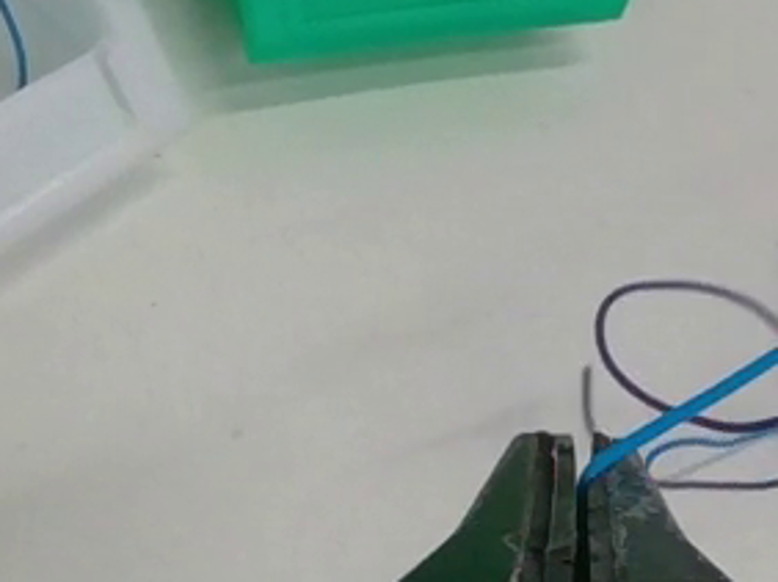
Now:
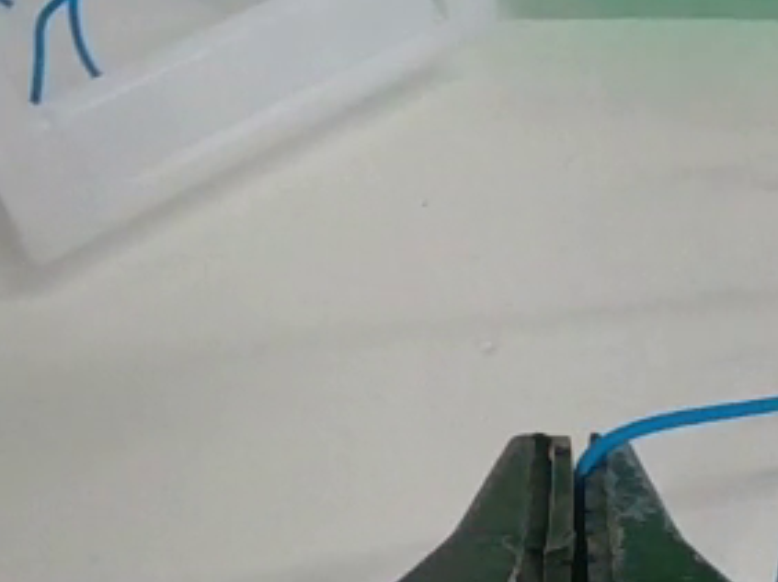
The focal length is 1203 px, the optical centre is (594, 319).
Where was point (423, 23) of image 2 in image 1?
[115, 131]
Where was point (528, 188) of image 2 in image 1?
[257, 273]
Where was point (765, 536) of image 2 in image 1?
hidden
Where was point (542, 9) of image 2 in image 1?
[245, 100]
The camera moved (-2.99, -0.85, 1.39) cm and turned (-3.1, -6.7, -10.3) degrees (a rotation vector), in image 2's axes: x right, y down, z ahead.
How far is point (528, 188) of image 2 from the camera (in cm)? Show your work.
In image 1: (257, 273)
Lens distortion: small
With the camera's turn undone = (257, 273) rotated by (3.1, 6.7, 10.3) degrees = (422, 164)
Disparity in x = 422 - 528 = -106 px
Pixels from centre = 422 - 594 = -172 px
Depth = (focal length · move right - pixels from centre · move ahead) / disparity = (1203 · (-2.99) - (-172) · 1.39) / (-106) = (-3596.97 - (-239.08)) / (-106) = -3357.89 / (-106) = 31.7 cm
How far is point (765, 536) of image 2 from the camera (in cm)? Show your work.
In image 1: hidden, so can't triangulate
Depth by eye ≈ 29.3 cm
